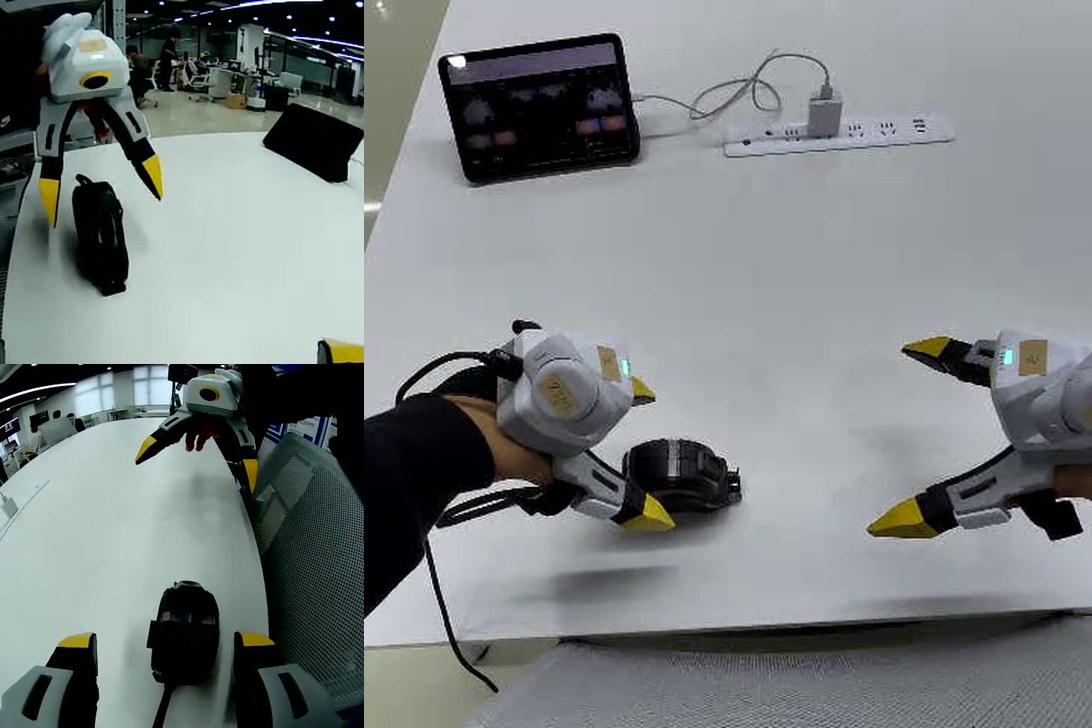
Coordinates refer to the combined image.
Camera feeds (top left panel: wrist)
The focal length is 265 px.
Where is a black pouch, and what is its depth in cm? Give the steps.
Location: (99, 232)
Edges: (94, 183), (107, 294)
Apparent span = √((107 - 94)² + (294 - 183)²) = 112 px
True span ≈ 10.9 cm
Distance = focal length · true span / apparent span = 265 · 10.9 / 112 = 25.8 cm
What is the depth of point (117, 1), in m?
0.76
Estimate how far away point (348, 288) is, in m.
0.24
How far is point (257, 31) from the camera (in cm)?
457.1
